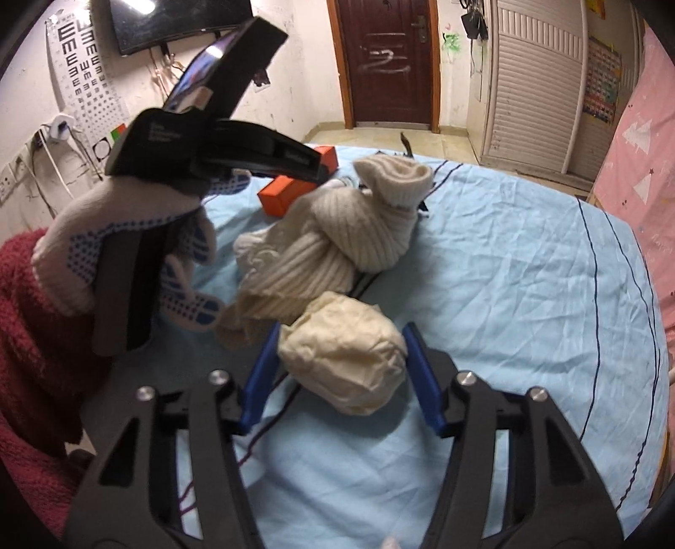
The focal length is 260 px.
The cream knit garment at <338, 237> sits 5.4 inches from the camera.
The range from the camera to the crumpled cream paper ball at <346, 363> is 3.6 inches.
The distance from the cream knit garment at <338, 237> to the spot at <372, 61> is 97.4 inches.
